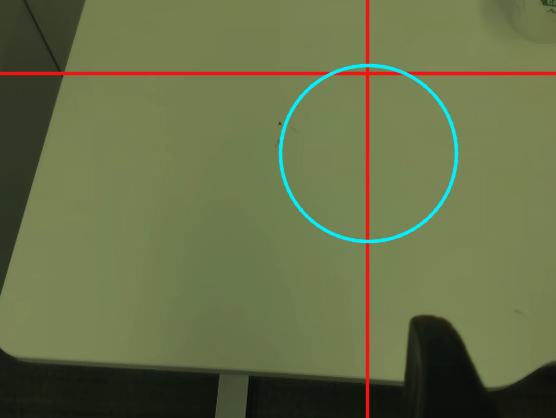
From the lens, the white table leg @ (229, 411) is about 115.5 centimeters away.
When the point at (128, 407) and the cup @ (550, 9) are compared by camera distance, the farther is the point at (128, 407).
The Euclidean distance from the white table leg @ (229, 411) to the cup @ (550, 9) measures 90.1 centimeters.
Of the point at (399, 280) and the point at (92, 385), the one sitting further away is the point at (92, 385).
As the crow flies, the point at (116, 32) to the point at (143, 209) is 21.0 centimeters.
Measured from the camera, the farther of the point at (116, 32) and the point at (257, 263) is the point at (116, 32).
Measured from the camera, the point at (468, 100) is 57.1 centimeters away.
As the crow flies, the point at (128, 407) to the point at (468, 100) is 92.4 centimeters.
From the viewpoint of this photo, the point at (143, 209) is 52.6 centimeters away.
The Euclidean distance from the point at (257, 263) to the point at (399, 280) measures 11.9 centimeters.
